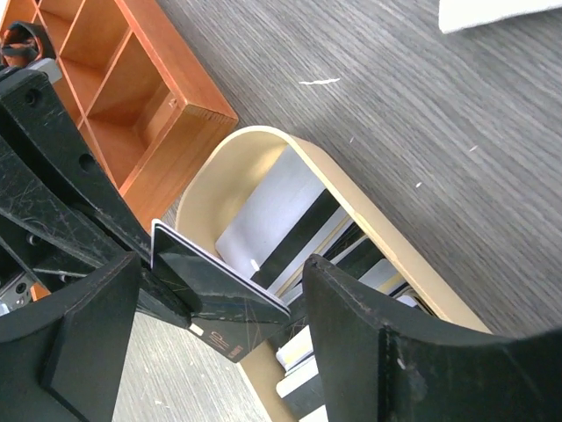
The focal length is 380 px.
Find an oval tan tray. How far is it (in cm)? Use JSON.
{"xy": [242, 158], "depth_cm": 22.1}
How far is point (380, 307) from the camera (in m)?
0.090
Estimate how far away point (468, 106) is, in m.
0.170
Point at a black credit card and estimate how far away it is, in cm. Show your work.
Location: (240, 314)
Endpoints: (152, 262), (267, 337)
Size in the image = sqrt((267 - 152)**2 + (337 - 262)**2) = 137 px
Actual size ~ 5.3 cm
Distance from the camera = focal length * actual size / size in the image = 380 * 5.3 / 137 = 14.7 cm
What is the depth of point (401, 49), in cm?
19.0
